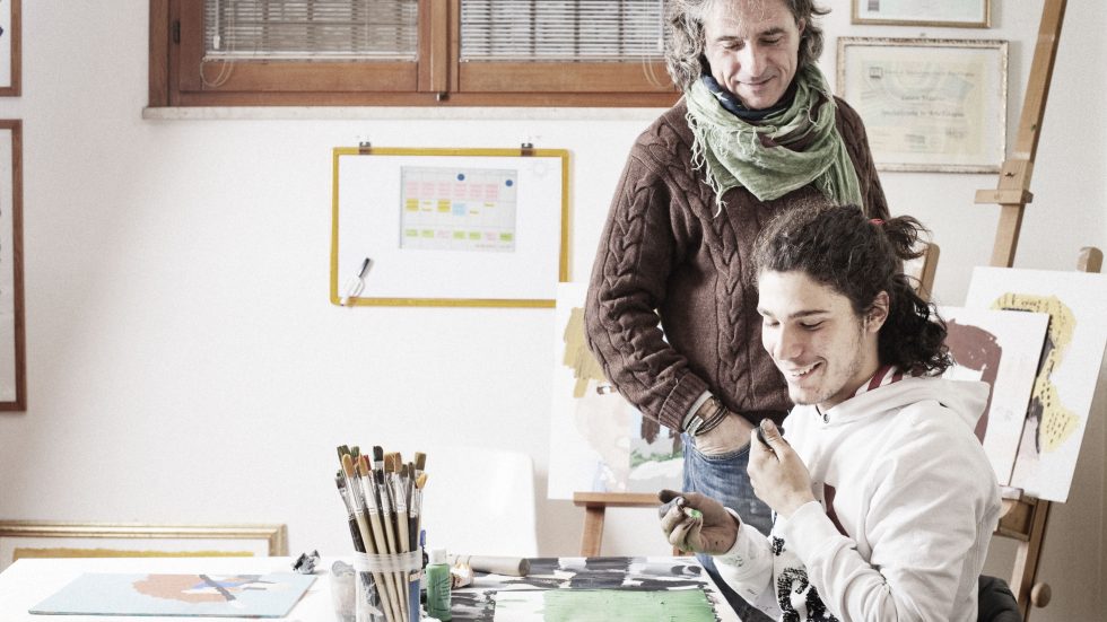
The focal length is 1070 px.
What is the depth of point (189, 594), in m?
1.489
